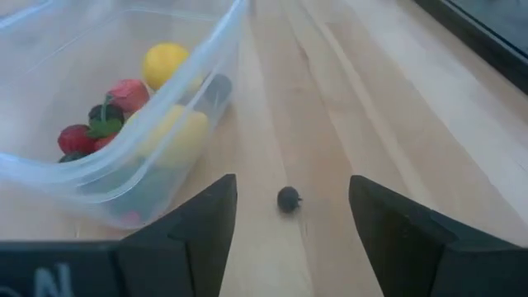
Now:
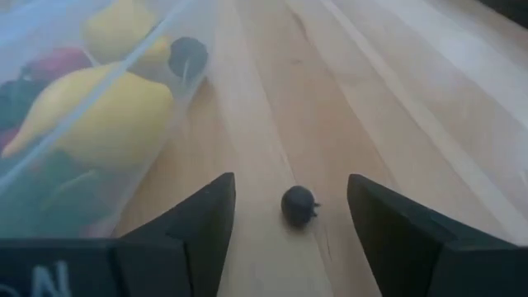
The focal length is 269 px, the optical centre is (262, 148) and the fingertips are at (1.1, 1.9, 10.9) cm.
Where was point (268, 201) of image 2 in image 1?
[268, 197]
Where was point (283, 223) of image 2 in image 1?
[277, 212]
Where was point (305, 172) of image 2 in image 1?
[296, 176]
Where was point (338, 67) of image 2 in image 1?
[330, 97]
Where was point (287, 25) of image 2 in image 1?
[294, 60]
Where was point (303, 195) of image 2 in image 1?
[291, 193]
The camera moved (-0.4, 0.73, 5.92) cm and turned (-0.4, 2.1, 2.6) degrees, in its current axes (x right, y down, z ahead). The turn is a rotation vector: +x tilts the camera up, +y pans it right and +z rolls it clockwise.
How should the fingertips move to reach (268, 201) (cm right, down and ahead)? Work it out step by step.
Same point in image 1: (268, 197)
Lens distortion: small
Without the rotation = (268, 197) rotated by (0.4, -2.1, -2.6) degrees = (260, 195)
Shift in x = 260 - 268 = -8 px, too small to triangulate
Depth by eye: about 12.5 cm
Right of the camera = (x - centre x) * depth / focal length = (268 - 262) * 12.5 / 269 = 0.3 cm
Down from the camera = (y - centre y) * depth / focal length = (201 - 148) * 12.5 / 269 = 2.5 cm
From the fingertips = (right, down, depth) - fingertips = (0.3, 2.5, 12.5) - (1.1, 1.9, 10.9) = (-0.8, 0.6, 1.6) cm
Would closing now pinch that exact spot? maybe
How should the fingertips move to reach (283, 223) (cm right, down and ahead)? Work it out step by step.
Same point in image 1: (277, 212)
Lens distortion: small, but there's too little parallax to triangulate reliably
Depth by eye: about 11.7 cm
Right of the camera = (x - centre x) * depth / focal length = (283 - 262) * 11.7 / 269 = 0.9 cm
Down from the camera = (y - centre y) * depth / focal length = (223 - 148) * 11.7 / 269 = 3.3 cm
From the fingertips = (right, down, depth) - fingertips = (0.9, 3.3, 11.7) - (1.1, 1.9, 10.9) = (-0.2, 1.4, 0.8) cm
Would closing now pinch that exact spot? maybe
